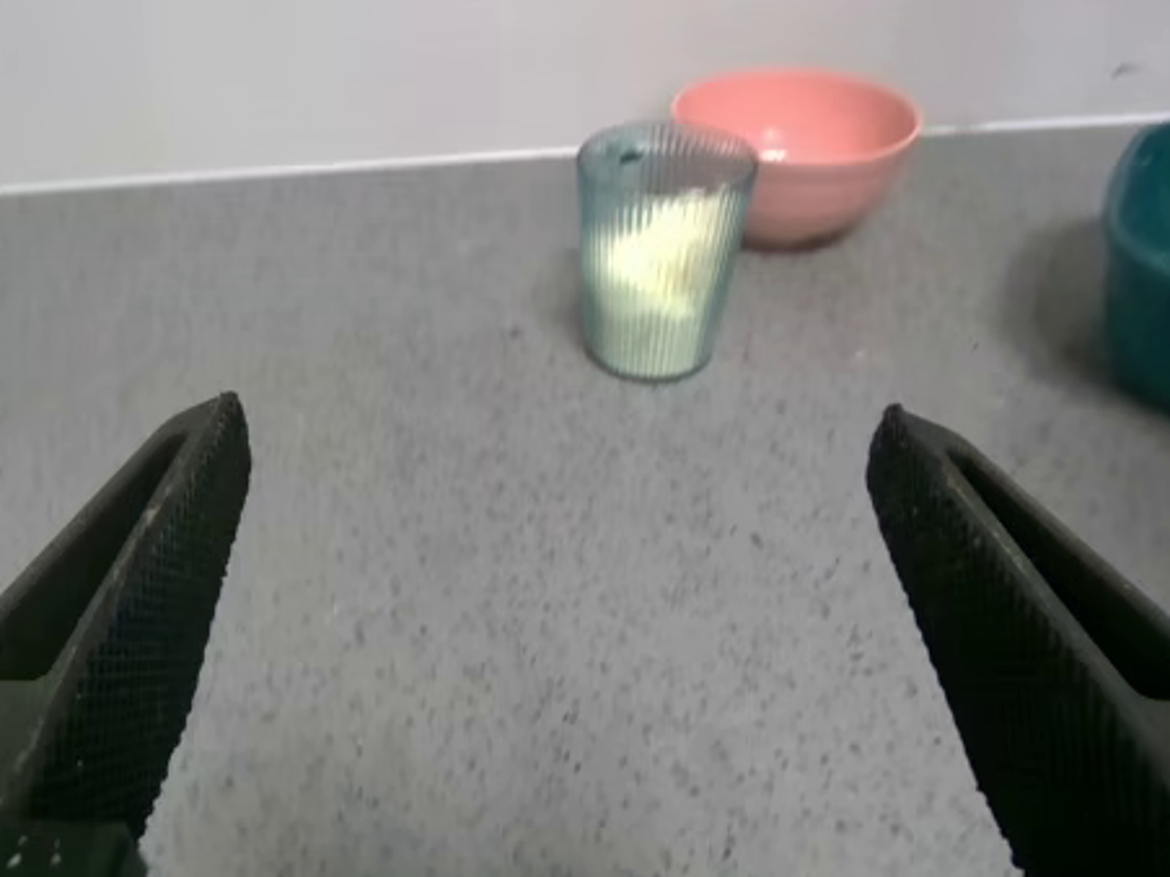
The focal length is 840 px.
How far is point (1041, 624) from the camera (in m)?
0.084
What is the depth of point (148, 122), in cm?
63.1
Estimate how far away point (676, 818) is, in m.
0.277
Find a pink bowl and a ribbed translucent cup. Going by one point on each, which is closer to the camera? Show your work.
Pink bowl: pixel (829, 128), depth ≈ 55.0 cm
Ribbed translucent cup: pixel (669, 172), depth ≈ 43.3 cm
Comparison: 43.3 < 55.0
Closer: ribbed translucent cup
